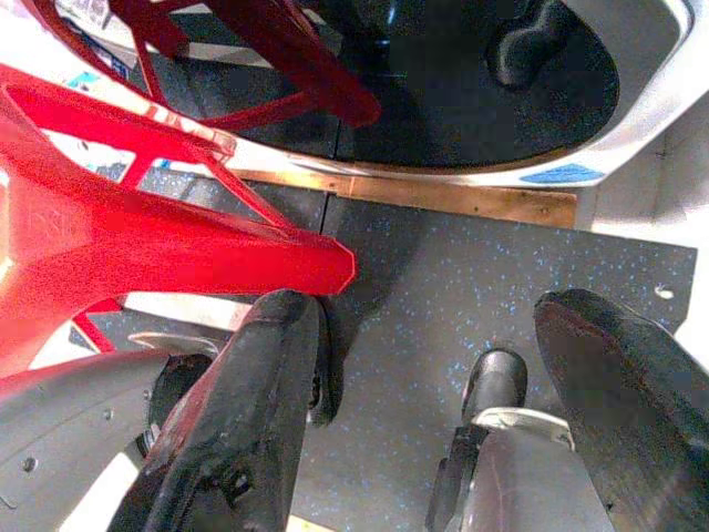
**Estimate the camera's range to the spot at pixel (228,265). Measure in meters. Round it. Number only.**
0.44

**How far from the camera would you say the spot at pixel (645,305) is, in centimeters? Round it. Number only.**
55

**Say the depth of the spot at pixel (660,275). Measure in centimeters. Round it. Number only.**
55

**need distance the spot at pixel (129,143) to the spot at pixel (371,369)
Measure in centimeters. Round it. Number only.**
45

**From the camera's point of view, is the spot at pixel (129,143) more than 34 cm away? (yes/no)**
yes

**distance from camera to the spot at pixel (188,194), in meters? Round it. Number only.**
0.73

